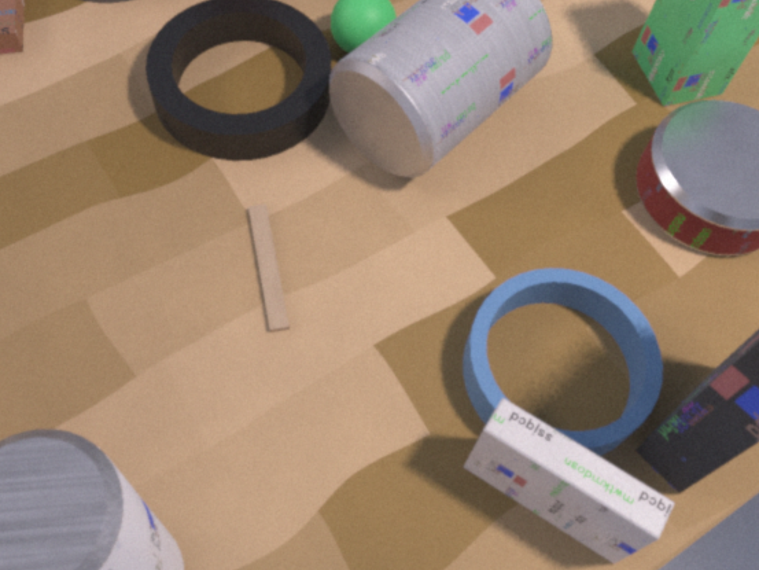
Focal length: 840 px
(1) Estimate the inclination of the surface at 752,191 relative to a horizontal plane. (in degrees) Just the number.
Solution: 0
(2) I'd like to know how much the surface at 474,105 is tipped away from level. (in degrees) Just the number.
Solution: 70
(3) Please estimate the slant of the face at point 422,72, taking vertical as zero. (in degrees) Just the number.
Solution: 72
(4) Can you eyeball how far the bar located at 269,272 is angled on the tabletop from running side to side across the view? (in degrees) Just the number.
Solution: 77
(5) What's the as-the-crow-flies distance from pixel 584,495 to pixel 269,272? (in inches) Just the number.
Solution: 7.5
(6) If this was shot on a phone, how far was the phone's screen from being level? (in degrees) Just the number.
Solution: 27
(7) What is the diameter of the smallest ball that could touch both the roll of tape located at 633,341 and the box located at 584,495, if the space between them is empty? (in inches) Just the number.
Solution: 0.2
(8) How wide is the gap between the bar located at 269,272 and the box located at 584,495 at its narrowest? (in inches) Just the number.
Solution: 4.3
